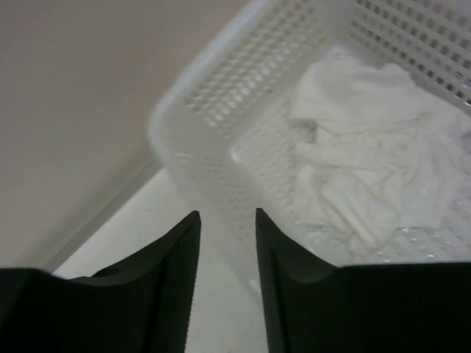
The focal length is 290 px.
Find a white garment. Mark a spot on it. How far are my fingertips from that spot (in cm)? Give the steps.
Where the fingertips would meet: pixel (227, 216), depth ≈ 14.9 cm
White garment: pixel (381, 169), depth ≈ 28.4 cm
Forward = object depth - fingertip depth = 28.4 - 14.9 = 13.5 cm
Right of the fingertips ≈ 14.8 cm
Down from the fingertips ≈ -2.9 cm
Distance = sqrt(forward^2 + right^2 + down^2) = sqrt(13.5^2 + 14.8^2 + (-2.9)^2) = 20.2 cm
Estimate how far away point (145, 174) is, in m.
0.40
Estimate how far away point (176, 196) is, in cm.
37.1
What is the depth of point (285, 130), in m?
0.33
